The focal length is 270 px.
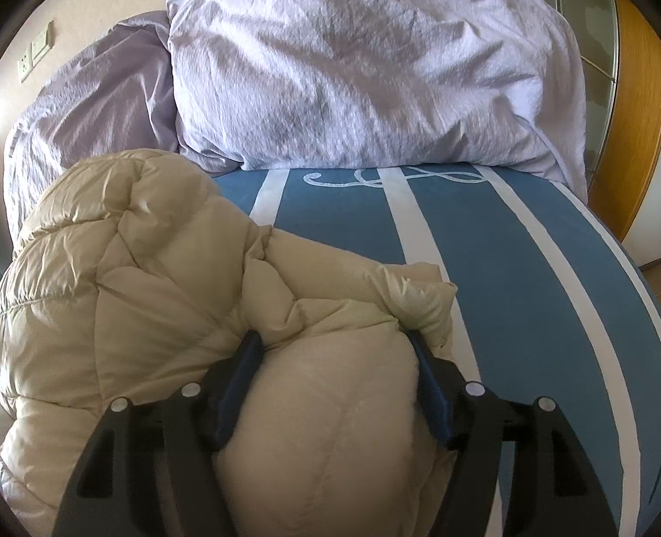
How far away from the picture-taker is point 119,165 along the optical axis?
0.095 m

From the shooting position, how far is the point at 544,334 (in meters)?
0.128

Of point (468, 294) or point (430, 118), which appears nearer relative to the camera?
point (468, 294)

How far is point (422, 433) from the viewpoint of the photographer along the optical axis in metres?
0.073

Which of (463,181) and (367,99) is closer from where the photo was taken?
(367,99)

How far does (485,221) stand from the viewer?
208 mm

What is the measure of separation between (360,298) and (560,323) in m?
0.149

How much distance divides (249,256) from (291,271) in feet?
0.065

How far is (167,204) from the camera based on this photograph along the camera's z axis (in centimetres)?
9.7

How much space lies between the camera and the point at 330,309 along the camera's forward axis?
0.104m

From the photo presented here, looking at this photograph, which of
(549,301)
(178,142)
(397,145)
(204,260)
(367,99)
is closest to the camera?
(204,260)

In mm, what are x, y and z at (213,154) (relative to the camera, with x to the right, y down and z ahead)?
(-148, -144, 293)

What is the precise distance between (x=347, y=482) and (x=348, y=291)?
0.237 ft

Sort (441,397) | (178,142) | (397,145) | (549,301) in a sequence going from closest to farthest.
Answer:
1. (441,397)
2. (549,301)
3. (397,145)
4. (178,142)

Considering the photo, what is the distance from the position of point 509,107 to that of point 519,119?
0.78 inches

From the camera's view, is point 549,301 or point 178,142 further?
point 178,142

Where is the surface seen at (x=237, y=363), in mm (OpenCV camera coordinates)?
(-33, 33, 85)

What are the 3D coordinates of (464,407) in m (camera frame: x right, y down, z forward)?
(0.041, 0.042, 0.067)

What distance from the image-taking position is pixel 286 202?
0.824ft

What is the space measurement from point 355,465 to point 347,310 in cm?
5.8

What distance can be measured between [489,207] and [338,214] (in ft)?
0.483

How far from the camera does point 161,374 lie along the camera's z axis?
80mm

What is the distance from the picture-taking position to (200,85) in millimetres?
215
